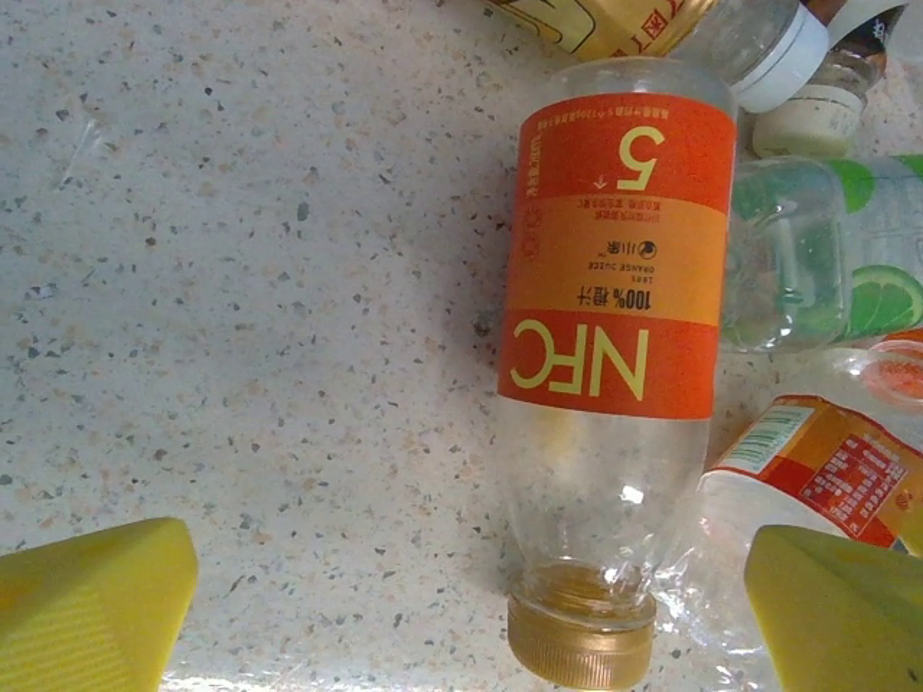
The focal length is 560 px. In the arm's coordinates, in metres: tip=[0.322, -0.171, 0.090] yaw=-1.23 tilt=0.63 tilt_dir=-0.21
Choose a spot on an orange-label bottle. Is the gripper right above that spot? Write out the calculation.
Orange-label bottle: at (613, 332)
Going straight down, the gripper lands at: (376, 473)
Gap right in the image ≈ 0.043 m
Gap up in the image ≈ 0.039 m
Image right, in the arm's axes = (cos(yaw), sin(yaw)) = (cos(-1.23), sin(-1.23)) = (0.334, -0.942)
Image up, in the arm's axes = (-sin(yaw), cos(yaw)) = (0.942, 0.334)
Move = gap right × image right + gap up × image up = 0.043 × (0.334, -0.942) + 0.039 × (0.942, 0.334) = (0.051, -0.027) m
Target = tip + move = (0.322, -0.171) + (0.051, -0.027) = (0.373, -0.198) m
Distance to move = √(0.051² + (-0.027)²) = 0.058 m
Lined up (within 0.02 m)? 0.058 ≥ 0.02, so no
